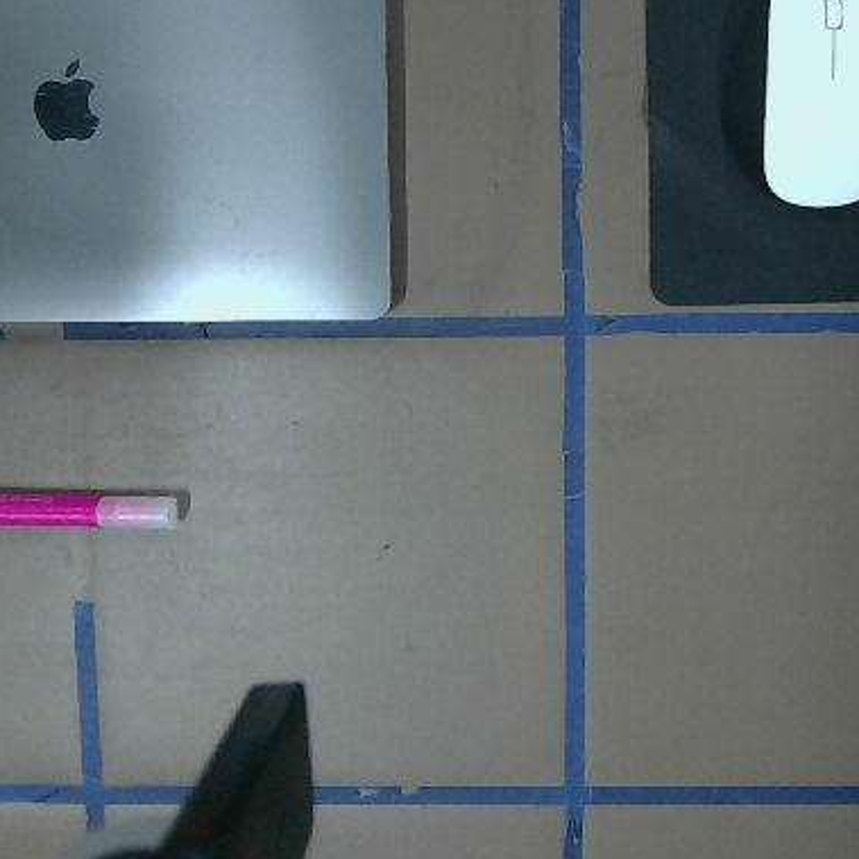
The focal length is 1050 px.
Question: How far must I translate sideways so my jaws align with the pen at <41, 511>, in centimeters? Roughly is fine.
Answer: 26 centimeters left

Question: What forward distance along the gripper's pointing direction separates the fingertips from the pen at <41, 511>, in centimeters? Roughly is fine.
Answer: 35 centimeters

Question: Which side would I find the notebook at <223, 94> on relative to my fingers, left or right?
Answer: left

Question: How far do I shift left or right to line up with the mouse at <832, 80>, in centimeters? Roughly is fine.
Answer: 12 centimeters right

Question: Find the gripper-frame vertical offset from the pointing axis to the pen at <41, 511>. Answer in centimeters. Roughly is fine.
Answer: 7 centimeters down

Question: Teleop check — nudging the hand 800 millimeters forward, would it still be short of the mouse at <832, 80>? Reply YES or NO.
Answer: NO

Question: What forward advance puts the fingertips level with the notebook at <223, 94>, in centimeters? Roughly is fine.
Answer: 36 centimeters

